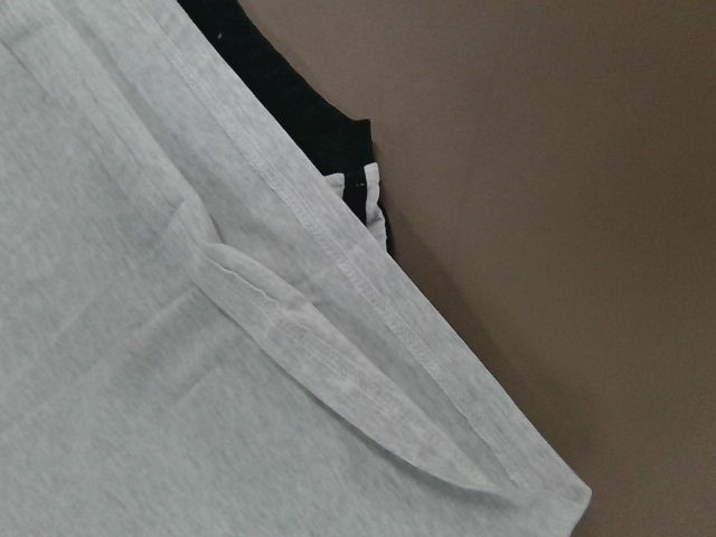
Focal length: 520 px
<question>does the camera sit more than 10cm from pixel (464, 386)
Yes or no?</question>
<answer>Yes</answer>
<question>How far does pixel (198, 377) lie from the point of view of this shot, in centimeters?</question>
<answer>24.4</answer>
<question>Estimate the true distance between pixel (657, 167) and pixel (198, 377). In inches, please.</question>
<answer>8.9</answer>
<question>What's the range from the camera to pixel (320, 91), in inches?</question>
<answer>9.6</answer>
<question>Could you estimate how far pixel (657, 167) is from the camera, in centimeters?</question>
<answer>22.2</answer>
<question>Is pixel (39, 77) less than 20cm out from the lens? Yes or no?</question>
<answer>No</answer>
